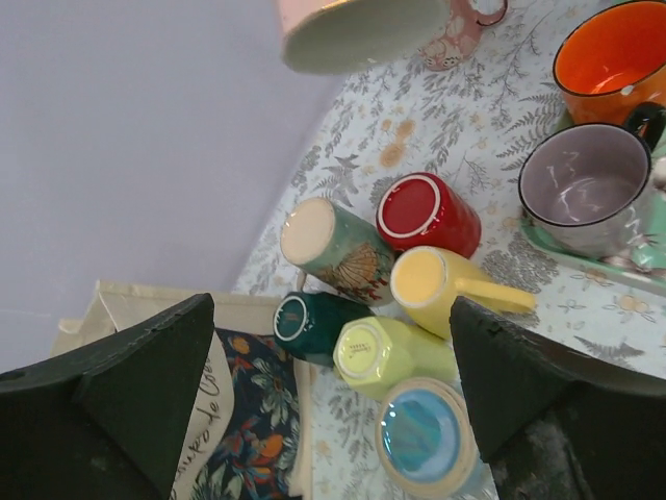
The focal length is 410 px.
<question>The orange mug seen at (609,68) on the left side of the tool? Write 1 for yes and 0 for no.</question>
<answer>0</answer>
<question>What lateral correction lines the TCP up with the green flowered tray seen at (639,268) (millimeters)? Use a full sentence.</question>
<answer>Centering the tool tip on the green flowered tray seen at (639,268) calls for a sideways translation of 256 mm to the right.</answer>
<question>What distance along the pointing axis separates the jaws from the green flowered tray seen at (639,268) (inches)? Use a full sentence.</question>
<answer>The approach-axis offset between the TCP and the green flowered tray seen at (639,268) is 5.1 in.</answer>
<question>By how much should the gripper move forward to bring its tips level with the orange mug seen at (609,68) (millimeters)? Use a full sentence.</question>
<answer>For the fingertips to be even with the orange mug seen at (609,68), the arm must advance 297 mm.</answer>
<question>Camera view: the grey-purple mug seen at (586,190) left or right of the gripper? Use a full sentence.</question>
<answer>Measured against the claw, the grey-purple mug seen at (586,190) lies right.</answer>
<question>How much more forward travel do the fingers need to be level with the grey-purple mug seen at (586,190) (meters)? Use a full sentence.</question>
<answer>The fingertips would come level with the grey-purple mug seen at (586,190) after a forward move of 0.208 m.</answer>
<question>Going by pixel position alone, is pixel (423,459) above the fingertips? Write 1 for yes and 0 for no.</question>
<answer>0.</answer>
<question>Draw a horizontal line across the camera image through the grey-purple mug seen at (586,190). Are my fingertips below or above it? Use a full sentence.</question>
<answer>The fingertips appear below the grey-purple mug seen at (586,190) in the camera image.</answer>
